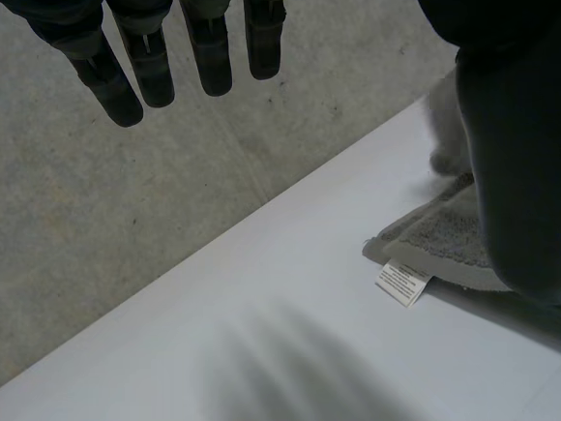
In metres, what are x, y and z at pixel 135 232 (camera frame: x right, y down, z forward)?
(-0.235, 0.036, 0.612)

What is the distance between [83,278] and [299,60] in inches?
20.64

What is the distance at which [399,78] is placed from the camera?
79.3 centimetres

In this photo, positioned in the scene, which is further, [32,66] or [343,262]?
[32,66]

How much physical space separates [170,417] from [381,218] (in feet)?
0.945

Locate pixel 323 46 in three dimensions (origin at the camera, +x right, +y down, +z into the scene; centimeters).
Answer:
(8.0, -30.5, 71.6)

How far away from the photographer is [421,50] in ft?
2.650

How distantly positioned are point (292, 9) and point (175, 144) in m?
0.323

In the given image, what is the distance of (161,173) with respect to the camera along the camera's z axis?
24.38 inches

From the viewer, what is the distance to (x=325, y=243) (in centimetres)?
43.8

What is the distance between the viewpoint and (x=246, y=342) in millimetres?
350

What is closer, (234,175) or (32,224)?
(32,224)

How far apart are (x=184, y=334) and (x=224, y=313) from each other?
53 millimetres

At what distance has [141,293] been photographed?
0.600 m

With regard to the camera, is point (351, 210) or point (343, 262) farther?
point (351, 210)

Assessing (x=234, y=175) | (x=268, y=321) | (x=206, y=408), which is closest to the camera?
(x=206, y=408)

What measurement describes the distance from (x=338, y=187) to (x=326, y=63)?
27.9cm

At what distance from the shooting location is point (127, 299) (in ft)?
2.013

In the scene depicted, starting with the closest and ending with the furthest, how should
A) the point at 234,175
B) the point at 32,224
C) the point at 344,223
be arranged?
the point at 344,223, the point at 32,224, the point at 234,175

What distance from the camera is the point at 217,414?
287 millimetres

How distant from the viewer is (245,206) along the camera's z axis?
0.682 meters

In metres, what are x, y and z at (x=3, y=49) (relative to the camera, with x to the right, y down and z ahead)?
(-0.381, -0.221, 0.519)

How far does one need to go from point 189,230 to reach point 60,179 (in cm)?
20.9
